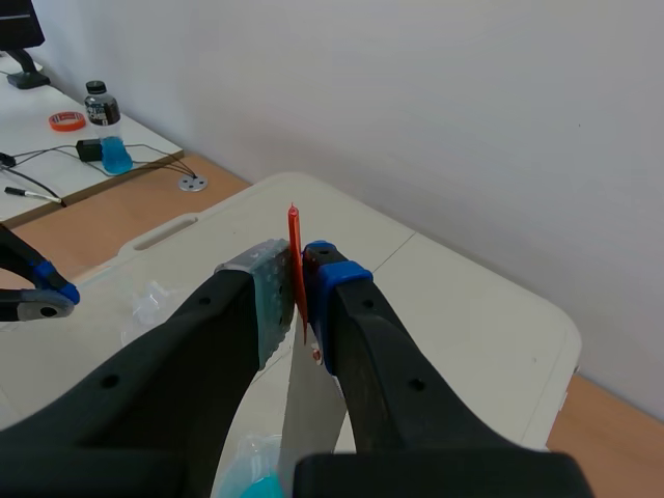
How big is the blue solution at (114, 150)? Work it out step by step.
Real size ≈ 9.1 cm
Edge pixels: (111, 137), (120, 173)
Apparent size = √((120 - 111)² + (173 - 137)²) = 37 px
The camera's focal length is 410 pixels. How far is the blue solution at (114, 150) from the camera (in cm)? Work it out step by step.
Distance from the camera = focal length × real size / apparent size = 410 × 9.1 / 37 = 100.8 cm
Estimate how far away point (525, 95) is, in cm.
58.3
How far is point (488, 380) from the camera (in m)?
0.472
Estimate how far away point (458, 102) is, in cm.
64.6
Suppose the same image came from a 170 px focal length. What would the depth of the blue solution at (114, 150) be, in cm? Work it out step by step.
Distance from the camera = focal length × real size / apparent size = 170 × 9.1 / 37 = 41.8 cm
